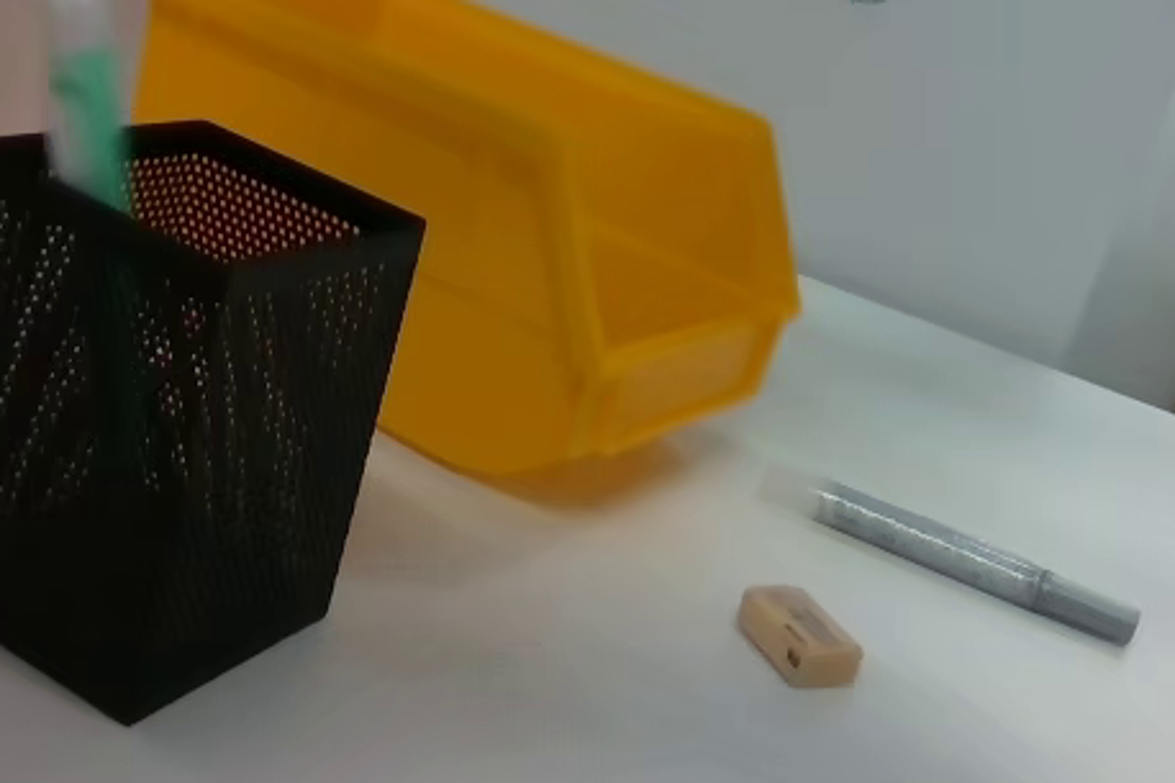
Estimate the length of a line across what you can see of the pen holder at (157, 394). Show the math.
Actual size ≈ 13.9 cm
Edge pixels: (76, 692), (214, 126)
Apparent size = √((214 − 76)² + (692 − 126)²) = 583 px
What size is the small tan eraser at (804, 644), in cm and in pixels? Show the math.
Actual size ≈ 3.7 cm
Edge pixels: (749, 589), (844, 684)
Apparent size = √((844 − 749)² + (684 − 589)²) = 134 px
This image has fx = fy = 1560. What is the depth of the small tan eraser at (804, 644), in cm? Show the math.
Depth = focal length × actual size ÷ apparent size = 1560 × 3.7 ÷ 134 = 43.1 cm
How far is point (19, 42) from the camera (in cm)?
60.3
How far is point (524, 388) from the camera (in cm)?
47.6
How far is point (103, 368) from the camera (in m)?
0.326
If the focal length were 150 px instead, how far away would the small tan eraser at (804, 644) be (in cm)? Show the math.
Depth = focal length × actual size ÷ apparent size = 150 × 3.7 ÷ 134 = 4.1 cm
